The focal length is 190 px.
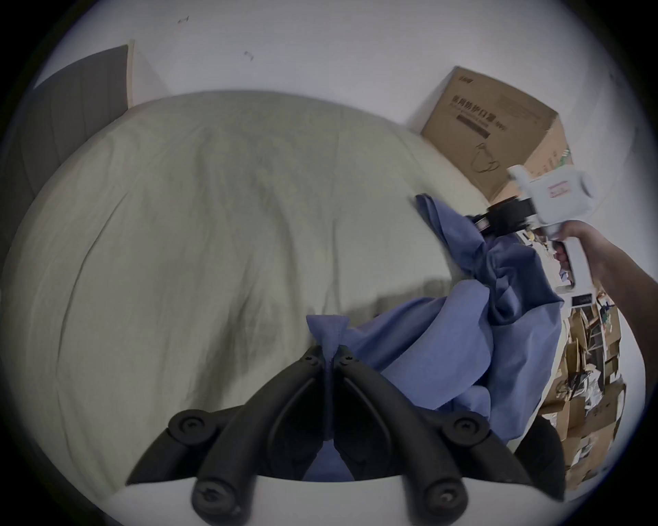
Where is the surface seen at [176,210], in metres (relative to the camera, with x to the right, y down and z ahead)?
(-0.152, -0.054, 0.150)

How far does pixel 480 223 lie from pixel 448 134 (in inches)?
29.61

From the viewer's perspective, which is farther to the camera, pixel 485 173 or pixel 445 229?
pixel 485 173

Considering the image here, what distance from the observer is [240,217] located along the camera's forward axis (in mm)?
168

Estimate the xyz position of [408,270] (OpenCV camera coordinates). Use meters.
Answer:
(0.083, 0.006, 0.193)

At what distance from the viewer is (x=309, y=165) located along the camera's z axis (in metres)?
0.253

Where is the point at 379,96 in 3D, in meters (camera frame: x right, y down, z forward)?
(0.238, -0.788, 0.674)

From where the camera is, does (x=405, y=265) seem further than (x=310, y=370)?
Yes

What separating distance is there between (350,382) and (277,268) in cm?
10.5

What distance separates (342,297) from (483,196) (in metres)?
0.746

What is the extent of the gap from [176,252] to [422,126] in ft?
3.938

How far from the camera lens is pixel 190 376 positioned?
0.292 ft

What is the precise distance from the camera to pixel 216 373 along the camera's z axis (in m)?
0.097

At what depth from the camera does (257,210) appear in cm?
17.9

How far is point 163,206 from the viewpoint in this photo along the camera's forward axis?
147 millimetres

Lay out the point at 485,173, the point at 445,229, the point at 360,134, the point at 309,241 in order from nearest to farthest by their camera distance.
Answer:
1. the point at 309,241
2. the point at 445,229
3. the point at 360,134
4. the point at 485,173

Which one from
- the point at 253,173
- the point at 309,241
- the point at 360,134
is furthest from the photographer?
the point at 360,134

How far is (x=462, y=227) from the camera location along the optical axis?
9.38 inches

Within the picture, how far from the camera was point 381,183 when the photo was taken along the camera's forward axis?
0.282 metres

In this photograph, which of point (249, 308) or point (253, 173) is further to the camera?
point (253, 173)

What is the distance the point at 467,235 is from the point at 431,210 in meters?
0.067

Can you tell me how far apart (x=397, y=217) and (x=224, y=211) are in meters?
0.205

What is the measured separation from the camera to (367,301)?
158 mm
